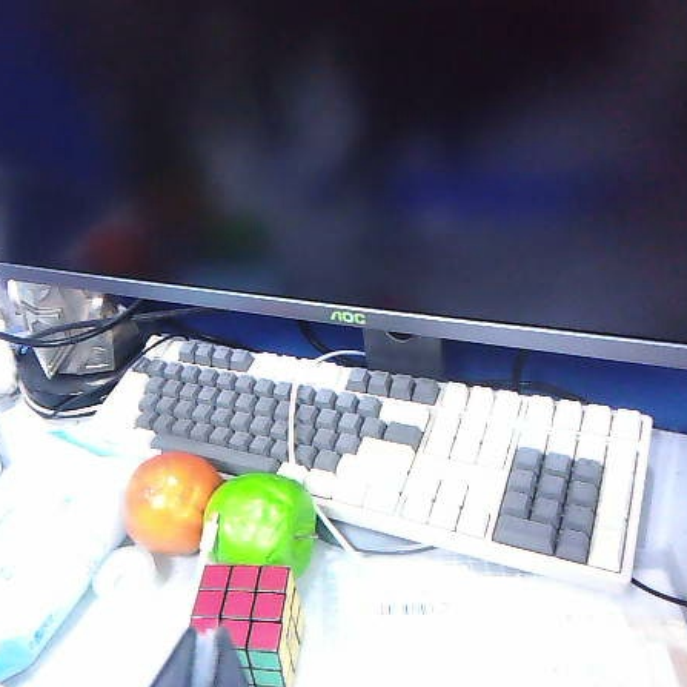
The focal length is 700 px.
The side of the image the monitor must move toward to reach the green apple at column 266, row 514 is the left.
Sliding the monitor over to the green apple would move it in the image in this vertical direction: down.
